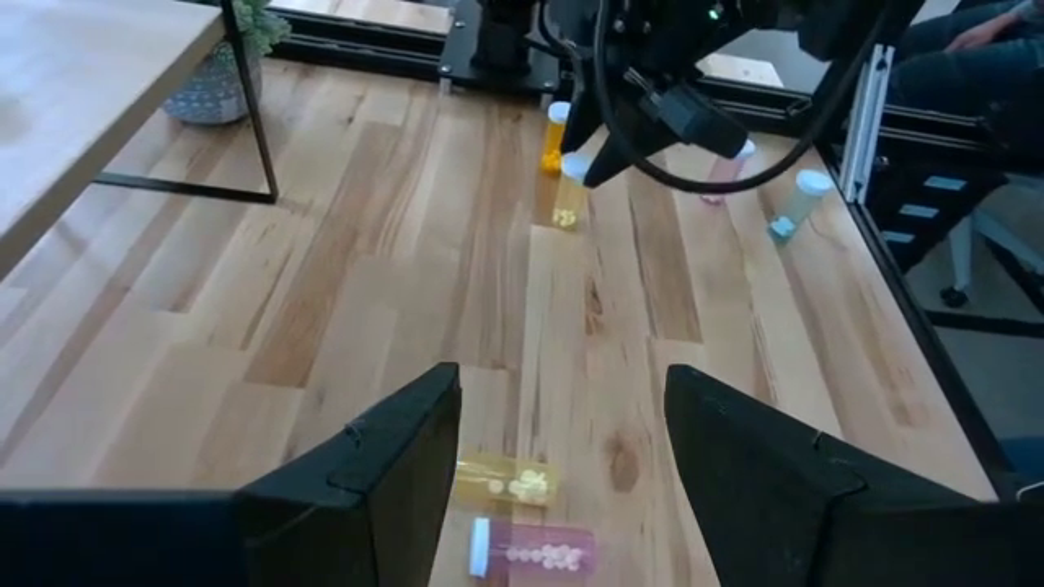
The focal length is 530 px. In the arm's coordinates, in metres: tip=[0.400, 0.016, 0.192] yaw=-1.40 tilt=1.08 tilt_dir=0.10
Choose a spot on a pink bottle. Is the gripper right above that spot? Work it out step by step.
Pink bottle: at (542, 551)
Spot straight below the gripper: below the picture
Offset right in the picture ≈ 0.023 m
Offset up in the picture ≈ 0.027 m
Picture right, in the arm's axes = (cos(yaw), sin(yaw)) = (cos(-1.40), sin(-1.40)) = (0.170, -0.985)
Picture up, in the arm's axes = (-sin(yaw), cos(yaw)) = (0.985, 0.170)
Move = offset right × picture right + offset up × picture up = 0.023 × (0.170, -0.985) + 0.027 × (0.985, 0.170) = (0.031, -0.018) m
Target = tip + move = (0.400, 0.016) + (0.031, -0.018) = (0.431, -0.002) m
Distance to move = √(0.031² + (-0.018)²) = 0.036 m
Lined up (within 0.02 m)? 0.036 ≥ 0.02, so no
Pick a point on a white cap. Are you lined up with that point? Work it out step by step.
White cap: at (480, 527)
Spot straight below the gripper: below the picture
Offset right in the picture ≈ -0.012 m
Offset up in the picture ≈ 0.032 m
Picture right, in the arm's axes = (cos(yaw), sin(yaw)) = (cos(-1.40), sin(-1.40)) = (0.170, -0.985)
Picture up, in the arm's axes = (-sin(yaw), cos(yaw)) = (0.985, 0.170)
Move = offset right × picture right + offset up × picture up = -0.012 × (0.170, -0.985) + 0.032 × (0.985, 0.170) = (0.029, 0.017) m
Target = tip + move = (0.400, 0.016) + (0.029, 0.017) = (0.429, 0.033) m
Distance to move = √(0.029² + 0.017²) = 0.034 m
Lined up (within 0.02 m)? 0.034 ≥ 0.02, so no
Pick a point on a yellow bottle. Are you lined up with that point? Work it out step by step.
Yellow bottle: at (571, 201)
Spot straight below the gripper: below the picture
Offset right in the picture ≈ 0.050 m
Offset up in the picture ≈ 0.304 m
Picture right, in the arm's axes = (cos(yaw), sin(yaw)) = (cos(-1.40), sin(-1.40)) = (0.170, -0.985)
Picture up, in the arm's axes = (-sin(yaw), cos(yaw)) = (0.985, 0.170)
Move = offset right × picture right + offset up × picture up = 0.050 × (0.170, -0.985) + 0.304 × (0.985, 0.170) = (0.308, 0.002) m
Target = tip + move = (0.400, 0.016) + (0.308, 0.002) = (0.708, 0.018) m
Distance to move = √(0.308² + 0.002²) = 0.308 m
Lined up (within 0.02 m)? 0.308 ≥ 0.02, so no
